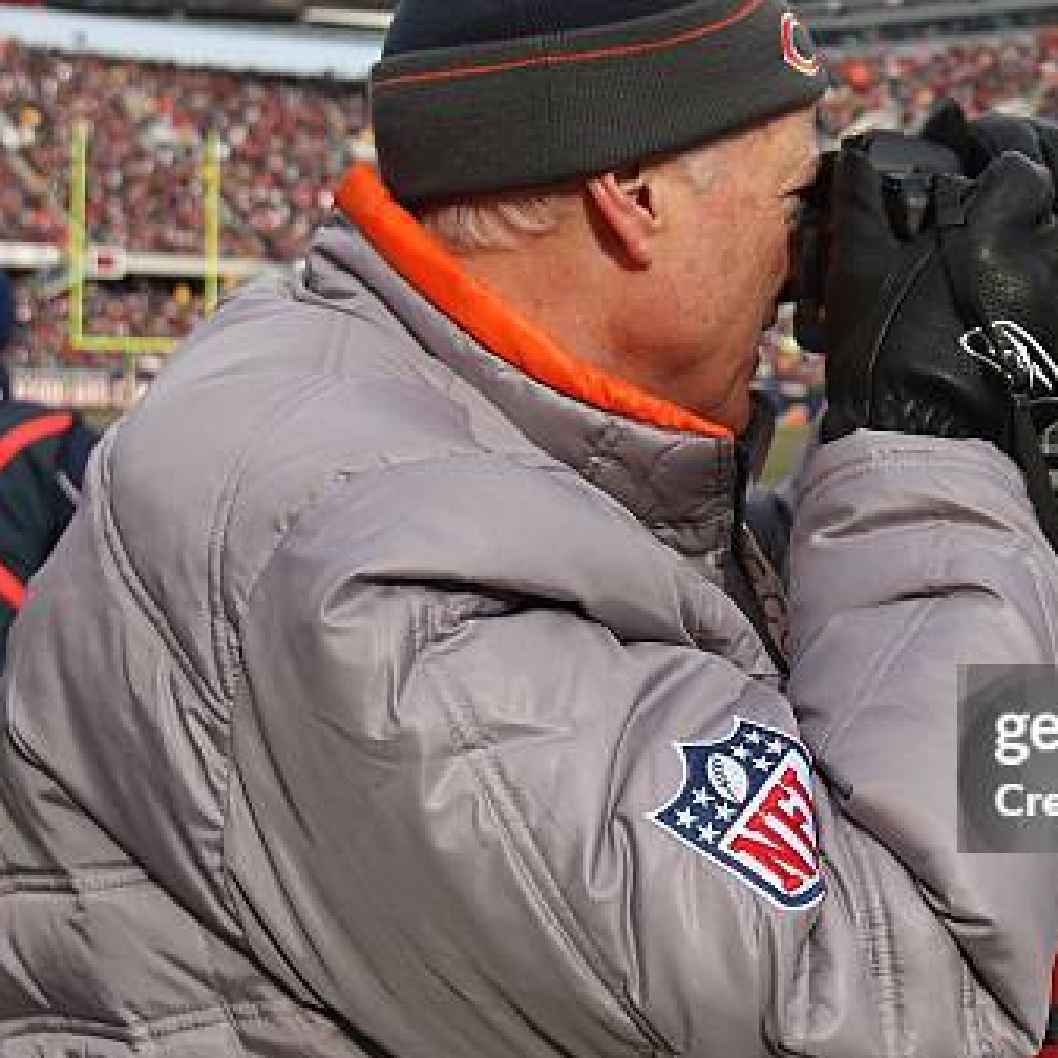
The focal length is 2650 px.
Can you measure the black glove at 949,303 to the quilted jacket sleeve at 631,807 (feet)? Return JSON.
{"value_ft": 1.2}

